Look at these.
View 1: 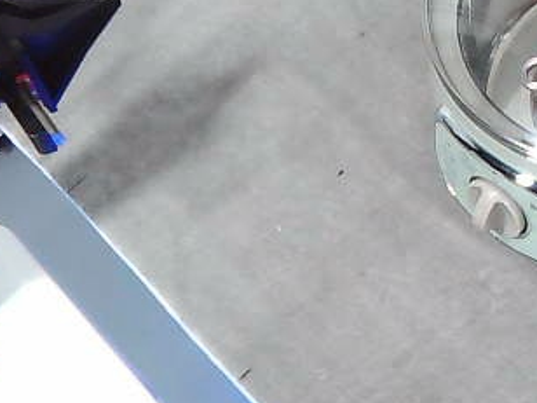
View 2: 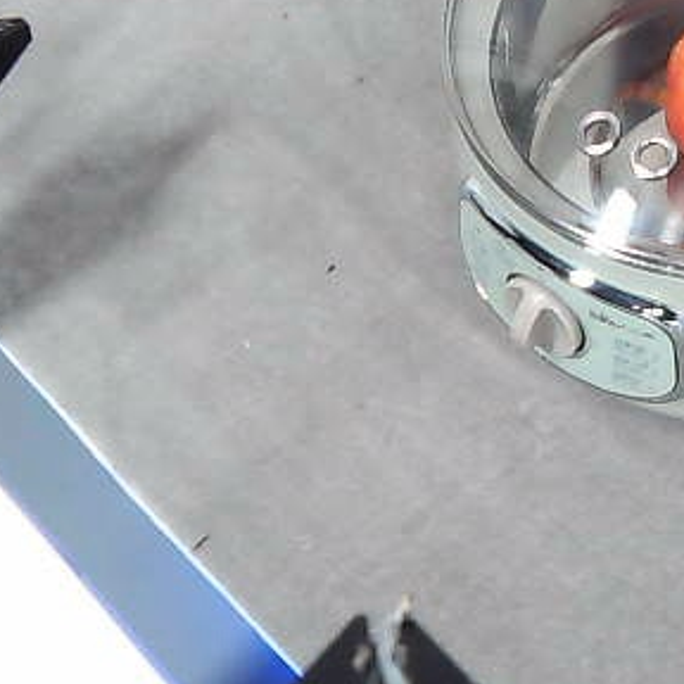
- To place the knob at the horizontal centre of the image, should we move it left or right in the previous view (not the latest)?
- left
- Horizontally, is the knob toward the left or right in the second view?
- right
